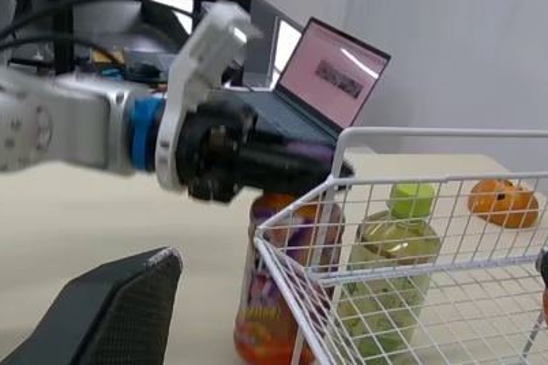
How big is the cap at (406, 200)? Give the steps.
Real size ≈ 2.8 cm
Opposite edges: (389, 200), (434, 200)
Size in pixels = 434 - 389 = 45 px
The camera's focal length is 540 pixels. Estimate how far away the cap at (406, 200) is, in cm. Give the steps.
Distance from the camera = focal length · real size / size in pixels = 540 · 2.8 / 45 = 33.6 cm
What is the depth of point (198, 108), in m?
0.34
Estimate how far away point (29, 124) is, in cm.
31.6
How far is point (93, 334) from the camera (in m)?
0.07
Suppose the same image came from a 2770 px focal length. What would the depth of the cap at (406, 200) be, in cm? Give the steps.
Distance from the camera = focal length · real size / size in pixels = 2770 · 2.8 / 45 = 172.4 cm
